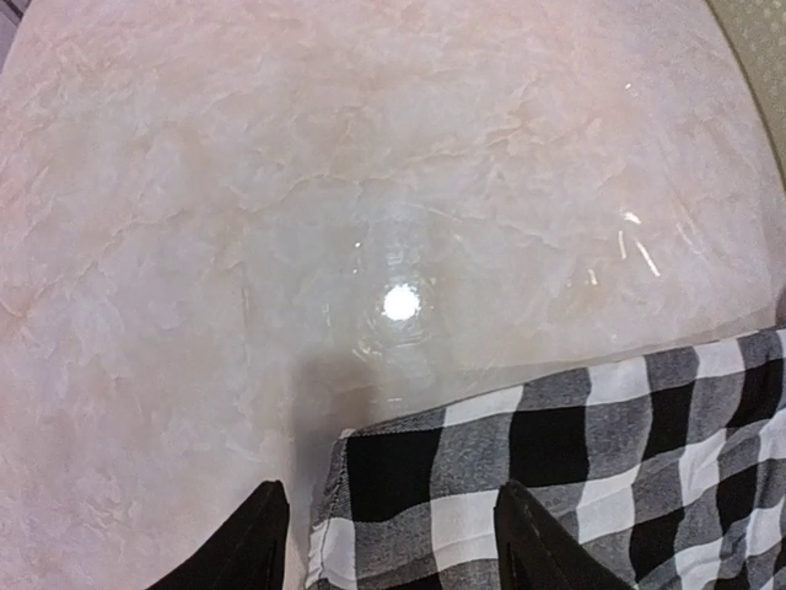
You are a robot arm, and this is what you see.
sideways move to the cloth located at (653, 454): right 14.2 cm
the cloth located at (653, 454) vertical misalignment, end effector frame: down 7.1 cm
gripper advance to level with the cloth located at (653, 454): 6.7 cm
